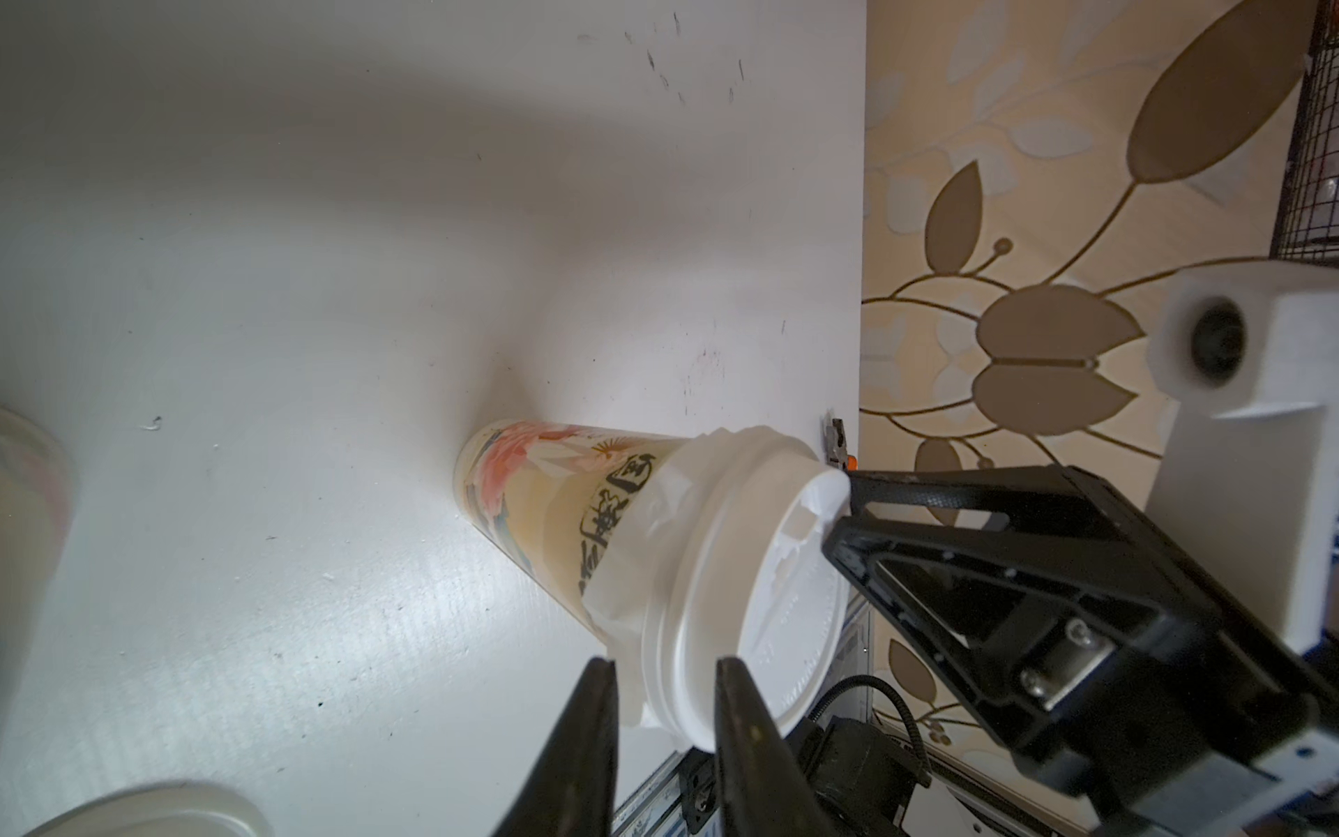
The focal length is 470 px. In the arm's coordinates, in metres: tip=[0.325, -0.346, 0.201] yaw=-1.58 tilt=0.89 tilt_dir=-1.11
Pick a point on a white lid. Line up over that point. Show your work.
White lid: at (774, 495)
Spot straight below the gripper: (380, 504)
Offset right in the image ≈ 0.043 m
Offset up in the image ≈ 0.027 m
Image right, in the arm's axes = (cos(yaw), sin(yaw)) = (cos(-1.58), sin(-1.58)) = (-0.009, -1.000)
Image up, in the arm's axes = (-sin(yaw), cos(yaw)) = (1.000, -0.009)
Move = offset right × image right + offset up × image up = 0.043 × (-0.009, -1.000) + 0.027 × (1.000, -0.009) = (0.027, -0.043) m
Target = tip + move = (0.325, -0.346) + (0.027, -0.043) = (0.352, -0.389) m
Distance to move = √(0.027² + (-0.043)²) = 0.051 m
Lined up before the move (within 0.02 m)? 0.051 ≥ 0.02, so no
